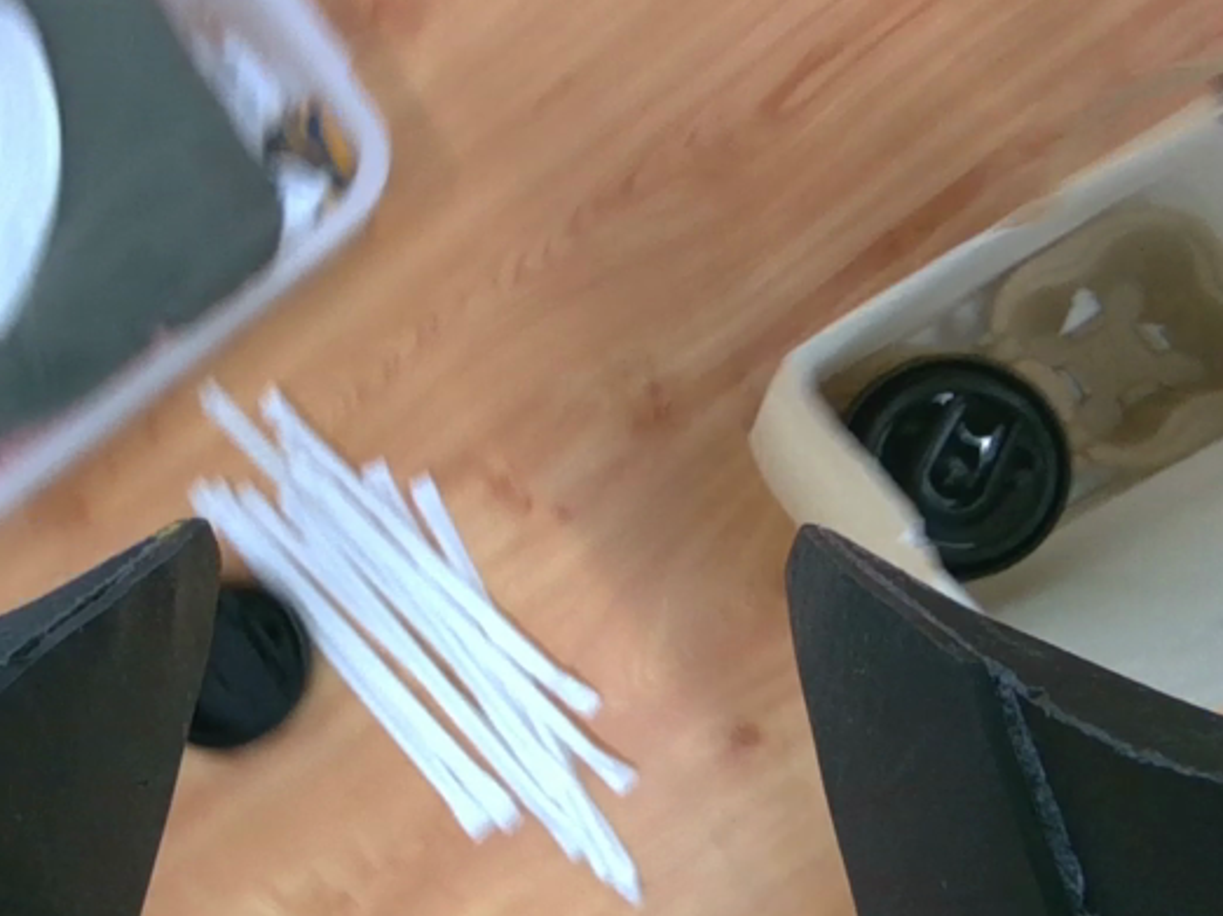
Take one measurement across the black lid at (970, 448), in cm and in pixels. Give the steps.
Actual size ≈ 8.2 cm
Edges: (913, 364), (1037, 546)
Size in pixels = sqrt((1037 - 913)^2 + (546 - 364)^2) = 220 px
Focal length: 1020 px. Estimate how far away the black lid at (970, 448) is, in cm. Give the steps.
Depth = focal length * actual size / size in pixels = 1020 * 8.2 / 220 = 38.0 cm
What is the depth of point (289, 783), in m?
0.54
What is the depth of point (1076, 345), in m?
0.45
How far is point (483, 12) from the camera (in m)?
0.56
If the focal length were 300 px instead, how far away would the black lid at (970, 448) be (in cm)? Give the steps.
Depth = focal length * actual size / size in pixels = 300 * 8.2 / 220 = 11.2 cm
